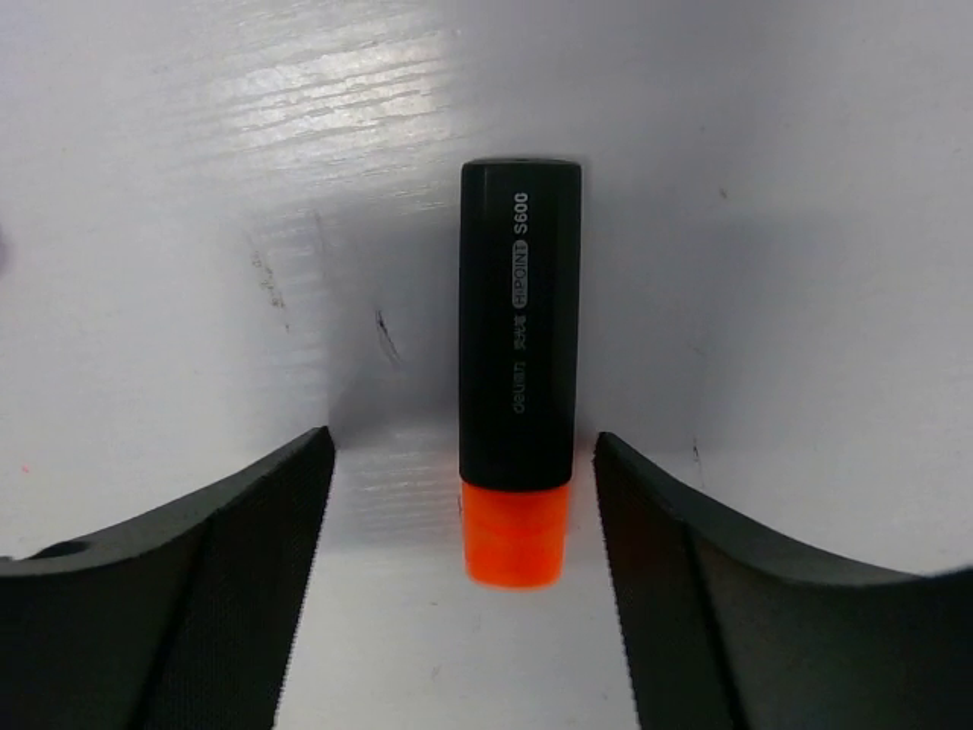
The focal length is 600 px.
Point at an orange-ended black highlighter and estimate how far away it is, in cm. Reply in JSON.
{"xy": [522, 204], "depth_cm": 11.3}
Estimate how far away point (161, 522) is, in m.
0.087
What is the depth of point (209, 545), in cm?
8.4
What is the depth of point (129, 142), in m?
0.121
